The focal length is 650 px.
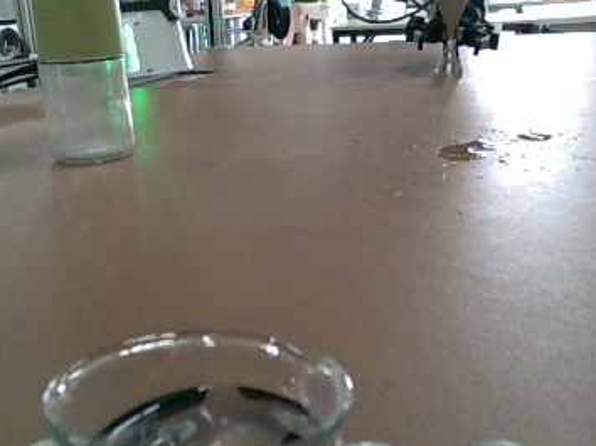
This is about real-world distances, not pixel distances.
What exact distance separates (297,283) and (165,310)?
2.32 inches

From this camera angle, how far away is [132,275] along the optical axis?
0.308 m

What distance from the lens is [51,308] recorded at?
27.8 centimetres

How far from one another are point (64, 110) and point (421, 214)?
0.308 meters

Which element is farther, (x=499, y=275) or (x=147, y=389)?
(x=499, y=275)

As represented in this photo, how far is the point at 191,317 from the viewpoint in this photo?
26.7cm

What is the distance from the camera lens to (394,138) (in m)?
0.561

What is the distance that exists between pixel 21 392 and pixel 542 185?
12.78 inches

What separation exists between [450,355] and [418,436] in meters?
0.047

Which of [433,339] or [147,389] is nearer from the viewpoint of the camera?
[147,389]

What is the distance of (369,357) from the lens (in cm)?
23.2

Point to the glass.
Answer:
[197,416]

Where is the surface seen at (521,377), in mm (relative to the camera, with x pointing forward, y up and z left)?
(217, -50, -72)

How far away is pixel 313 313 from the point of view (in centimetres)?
26.4

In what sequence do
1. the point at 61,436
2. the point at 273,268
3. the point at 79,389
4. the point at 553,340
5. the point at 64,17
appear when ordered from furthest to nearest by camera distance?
the point at 64,17 > the point at 273,268 > the point at 553,340 > the point at 79,389 > the point at 61,436

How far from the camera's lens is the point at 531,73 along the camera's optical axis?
0.924 m

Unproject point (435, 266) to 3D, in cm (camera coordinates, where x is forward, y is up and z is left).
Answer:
(30.2, -2.0, -6.2)

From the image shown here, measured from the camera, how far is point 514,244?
32.5 centimetres
